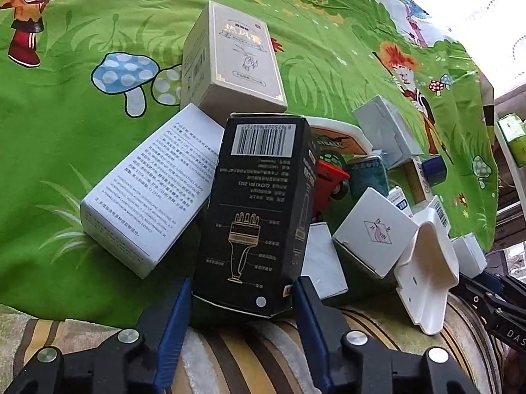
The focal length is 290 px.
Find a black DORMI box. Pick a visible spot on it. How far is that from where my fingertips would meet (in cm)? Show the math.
Where the fingertips would meet: pixel (240, 282), depth ≈ 13.1 cm
Black DORMI box: pixel (257, 220), depth ≈ 11.3 cm
Ahead = object depth - fingertip depth = 11.3 - 13.1 = -1.8 cm
Right of the fingertips ≈ 0.7 cm
Down from the fingertips ≈ -3.0 cm
Straight-line distance = sqrt(ahead^2 + right^2 + down^2) = sqrt((-1.8)^2 + 0.7^2 + (-3.0)^2) = 3.6 cm
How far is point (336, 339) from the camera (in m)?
0.077
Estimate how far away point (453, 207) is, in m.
0.345
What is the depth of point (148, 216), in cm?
11.4
